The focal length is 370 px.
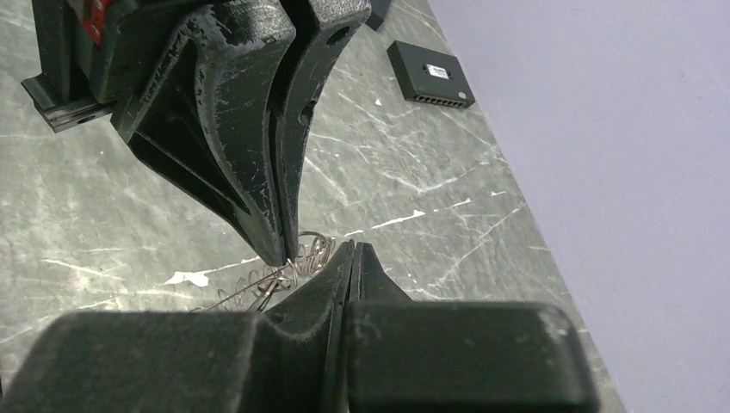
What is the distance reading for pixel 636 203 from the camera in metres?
0.566

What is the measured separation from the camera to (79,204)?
293mm

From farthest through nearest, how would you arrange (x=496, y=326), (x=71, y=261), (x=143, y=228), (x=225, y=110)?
1. (x=143, y=228)
2. (x=71, y=261)
3. (x=225, y=110)
4. (x=496, y=326)

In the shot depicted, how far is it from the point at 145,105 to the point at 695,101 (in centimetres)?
64.3

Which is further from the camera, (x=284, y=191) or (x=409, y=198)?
(x=409, y=198)

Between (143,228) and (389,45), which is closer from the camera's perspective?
(143,228)

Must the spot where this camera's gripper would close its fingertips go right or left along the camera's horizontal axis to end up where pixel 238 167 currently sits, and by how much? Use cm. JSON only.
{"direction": "left", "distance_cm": 3.6}

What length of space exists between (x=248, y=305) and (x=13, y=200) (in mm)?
190

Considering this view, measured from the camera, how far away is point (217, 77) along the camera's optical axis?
0.264 ft

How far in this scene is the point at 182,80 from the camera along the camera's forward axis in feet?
0.327

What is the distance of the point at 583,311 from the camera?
2.123ft

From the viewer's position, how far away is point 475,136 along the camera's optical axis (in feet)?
2.223

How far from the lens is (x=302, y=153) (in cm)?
14.0

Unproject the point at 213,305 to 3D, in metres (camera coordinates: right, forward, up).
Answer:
(-0.136, 0.319, -0.087)

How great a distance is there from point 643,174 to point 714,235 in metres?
0.117

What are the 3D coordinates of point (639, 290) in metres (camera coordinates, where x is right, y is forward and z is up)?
(0.420, 0.580, -0.135)

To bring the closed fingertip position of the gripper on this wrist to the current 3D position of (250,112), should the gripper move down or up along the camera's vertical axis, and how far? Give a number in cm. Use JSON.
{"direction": "up", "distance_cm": 4.4}

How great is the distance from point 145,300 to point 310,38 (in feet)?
0.934

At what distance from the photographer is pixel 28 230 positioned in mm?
270

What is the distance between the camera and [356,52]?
57.3 cm

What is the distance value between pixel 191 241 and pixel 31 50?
0.693 feet

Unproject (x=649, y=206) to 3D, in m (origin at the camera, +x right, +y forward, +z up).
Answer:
(0.416, 0.554, -0.002)

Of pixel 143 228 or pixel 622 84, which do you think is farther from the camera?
pixel 622 84

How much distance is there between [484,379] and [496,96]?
2.461 ft

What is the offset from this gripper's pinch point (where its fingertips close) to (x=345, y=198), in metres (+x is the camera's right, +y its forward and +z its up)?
(-0.026, 0.300, 0.026)

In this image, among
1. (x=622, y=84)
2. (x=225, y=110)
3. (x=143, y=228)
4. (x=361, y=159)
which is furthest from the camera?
(x=622, y=84)

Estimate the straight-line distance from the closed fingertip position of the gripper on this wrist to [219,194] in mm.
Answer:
64
